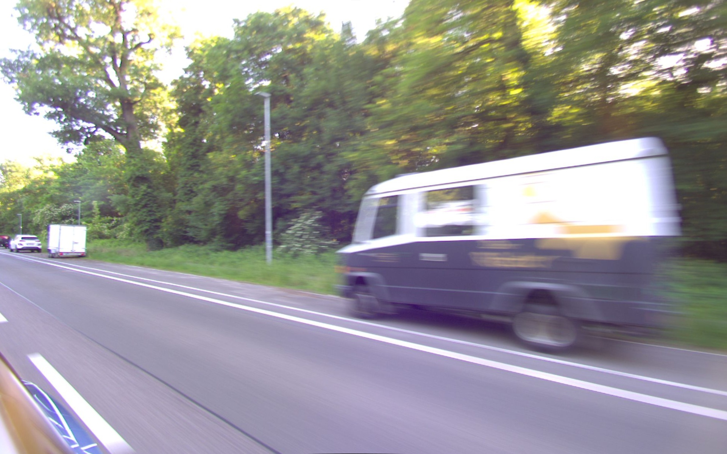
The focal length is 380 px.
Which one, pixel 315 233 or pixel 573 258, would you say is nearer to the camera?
pixel 573 258

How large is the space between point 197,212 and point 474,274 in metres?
25.4

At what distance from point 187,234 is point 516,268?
31128 millimetres

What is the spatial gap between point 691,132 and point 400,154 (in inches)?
349

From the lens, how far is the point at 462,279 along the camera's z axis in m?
5.75

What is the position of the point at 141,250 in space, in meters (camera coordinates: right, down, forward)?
(-19.44, 2.18, 33.96)

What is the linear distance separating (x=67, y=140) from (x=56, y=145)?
0.79 m

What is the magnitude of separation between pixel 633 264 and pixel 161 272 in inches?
714

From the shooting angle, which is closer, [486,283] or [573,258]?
[573,258]

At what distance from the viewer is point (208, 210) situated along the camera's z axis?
2590cm

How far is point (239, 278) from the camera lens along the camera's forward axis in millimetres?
13973

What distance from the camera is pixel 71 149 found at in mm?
32182

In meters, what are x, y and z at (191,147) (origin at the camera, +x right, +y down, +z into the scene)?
(-13.96, -6.36, 31.71)

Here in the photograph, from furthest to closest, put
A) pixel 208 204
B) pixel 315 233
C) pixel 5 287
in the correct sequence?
pixel 208 204, pixel 315 233, pixel 5 287

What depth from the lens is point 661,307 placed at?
4.23 meters

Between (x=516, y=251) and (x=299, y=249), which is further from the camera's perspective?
(x=299, y=249)

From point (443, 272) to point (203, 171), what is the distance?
2736 cm

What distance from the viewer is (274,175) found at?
21.8 metres

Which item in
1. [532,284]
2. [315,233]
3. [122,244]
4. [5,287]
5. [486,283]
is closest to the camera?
[532,284]

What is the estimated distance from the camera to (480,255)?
222 inches

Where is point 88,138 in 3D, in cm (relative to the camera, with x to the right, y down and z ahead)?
(-2293, -721, 3209)

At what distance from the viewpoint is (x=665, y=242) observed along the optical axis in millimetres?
4311

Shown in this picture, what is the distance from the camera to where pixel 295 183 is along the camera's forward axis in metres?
19.3
